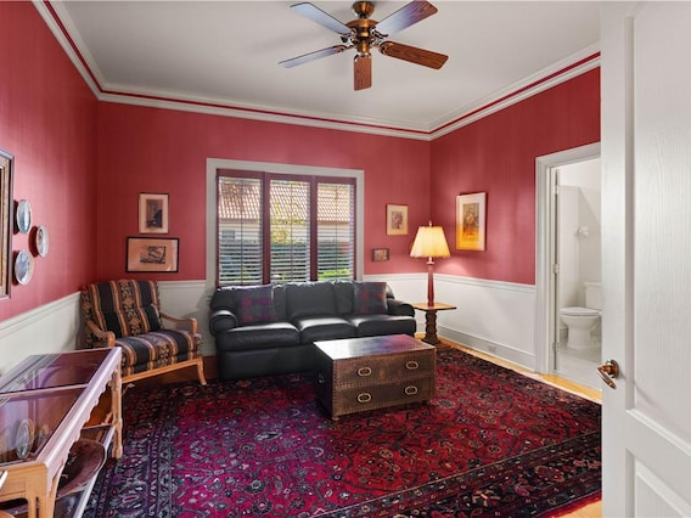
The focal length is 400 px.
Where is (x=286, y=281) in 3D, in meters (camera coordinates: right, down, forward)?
(-0.77, 0.29, 5.23)

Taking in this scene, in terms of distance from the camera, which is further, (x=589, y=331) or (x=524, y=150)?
(x=589, y=331)

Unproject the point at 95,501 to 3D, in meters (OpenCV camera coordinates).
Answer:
(-1.32, 1.28, 2.14)

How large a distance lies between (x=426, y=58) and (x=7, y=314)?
3.23m

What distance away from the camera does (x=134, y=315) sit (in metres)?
4.01

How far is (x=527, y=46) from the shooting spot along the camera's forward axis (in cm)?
351

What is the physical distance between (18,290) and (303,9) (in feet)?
7.94

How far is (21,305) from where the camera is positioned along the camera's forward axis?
96.2 inches

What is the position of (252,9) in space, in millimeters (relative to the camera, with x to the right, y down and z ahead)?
(-684, -1839, 2960)

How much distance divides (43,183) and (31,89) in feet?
2.06

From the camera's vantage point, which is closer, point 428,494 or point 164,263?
point 428,494

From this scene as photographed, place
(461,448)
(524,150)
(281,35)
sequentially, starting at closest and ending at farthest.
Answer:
(461,448), (281,35), (524,150)

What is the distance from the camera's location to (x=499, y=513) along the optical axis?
6.57 ft

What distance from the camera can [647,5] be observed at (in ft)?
3.25

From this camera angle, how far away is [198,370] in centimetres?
393

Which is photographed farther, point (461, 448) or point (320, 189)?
point (320, 189)

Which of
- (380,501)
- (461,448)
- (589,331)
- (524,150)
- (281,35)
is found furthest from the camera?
(589,331)

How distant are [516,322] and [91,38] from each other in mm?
4914

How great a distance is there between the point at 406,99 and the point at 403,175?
49.4 inches

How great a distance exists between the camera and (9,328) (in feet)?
7.39

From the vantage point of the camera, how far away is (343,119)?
17.9ft

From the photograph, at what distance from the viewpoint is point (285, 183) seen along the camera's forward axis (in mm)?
5199

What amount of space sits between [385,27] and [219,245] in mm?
3153
